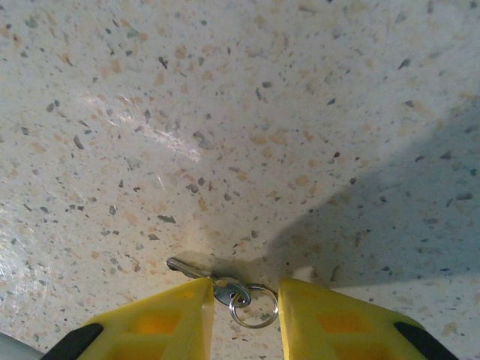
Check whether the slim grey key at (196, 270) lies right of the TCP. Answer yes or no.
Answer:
No
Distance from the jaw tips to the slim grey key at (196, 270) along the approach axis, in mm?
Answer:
7 mm along the approach axis.
